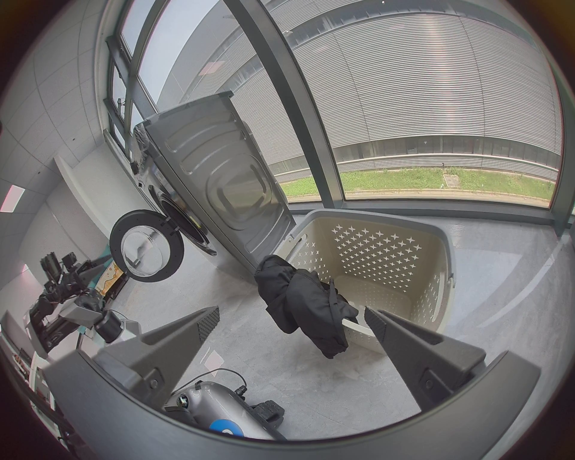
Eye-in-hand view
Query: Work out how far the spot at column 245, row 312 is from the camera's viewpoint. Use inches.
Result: 27.9 inches.
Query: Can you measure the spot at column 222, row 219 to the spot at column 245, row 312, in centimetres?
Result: 48.8 centimetres.
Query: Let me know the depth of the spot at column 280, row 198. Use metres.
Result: 0.753 metres.
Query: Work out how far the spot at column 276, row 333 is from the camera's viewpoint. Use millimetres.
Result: 569 millimetres.
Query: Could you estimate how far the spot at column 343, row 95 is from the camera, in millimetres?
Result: 513 millimetres.
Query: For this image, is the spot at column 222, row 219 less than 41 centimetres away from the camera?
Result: No.
